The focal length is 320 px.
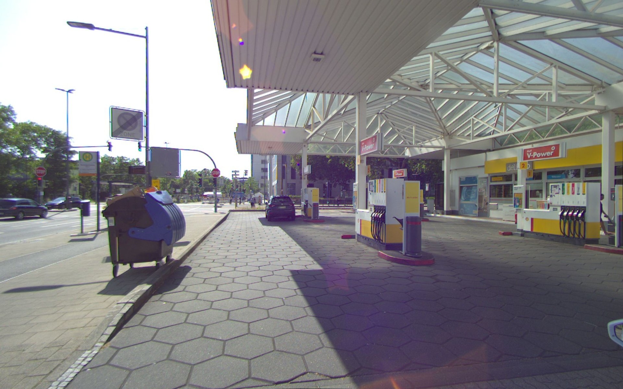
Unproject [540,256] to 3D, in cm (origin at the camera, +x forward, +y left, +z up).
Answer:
(781, -553, -141)

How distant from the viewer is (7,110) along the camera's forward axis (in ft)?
197

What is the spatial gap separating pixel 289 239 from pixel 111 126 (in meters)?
7.13

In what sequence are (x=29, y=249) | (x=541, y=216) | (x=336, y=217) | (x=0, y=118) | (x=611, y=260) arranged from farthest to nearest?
(x=0, y=118)
(x=336, y=217)
(x=541, y=216)
(x=29, y=249)
(x=611, y=260)

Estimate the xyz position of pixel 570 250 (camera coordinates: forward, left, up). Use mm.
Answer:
(8415, -6763, -1355)

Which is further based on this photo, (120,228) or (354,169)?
(354,169)

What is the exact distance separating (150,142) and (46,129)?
69.1 meters

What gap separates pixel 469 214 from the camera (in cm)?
2112

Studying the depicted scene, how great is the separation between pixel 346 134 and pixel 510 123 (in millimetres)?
12194

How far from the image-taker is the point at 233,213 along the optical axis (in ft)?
75.4

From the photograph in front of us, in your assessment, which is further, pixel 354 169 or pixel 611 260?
pixel 354 169

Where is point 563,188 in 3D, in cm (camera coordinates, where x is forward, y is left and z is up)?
(1045, -817, 27)

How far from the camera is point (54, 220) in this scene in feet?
61.9

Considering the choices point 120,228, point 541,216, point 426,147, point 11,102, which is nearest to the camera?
point 120,228

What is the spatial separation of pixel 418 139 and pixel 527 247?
64.4 ft

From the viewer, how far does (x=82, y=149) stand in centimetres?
1408

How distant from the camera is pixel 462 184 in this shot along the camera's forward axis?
23756mm

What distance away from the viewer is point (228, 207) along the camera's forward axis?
96.2 ft

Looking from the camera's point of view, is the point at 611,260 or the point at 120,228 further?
the point at 611,260

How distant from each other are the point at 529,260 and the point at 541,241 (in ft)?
11.8

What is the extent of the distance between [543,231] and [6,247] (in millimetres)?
16971

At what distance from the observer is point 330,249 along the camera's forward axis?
854 centimetres

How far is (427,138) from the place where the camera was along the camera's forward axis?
26052mm
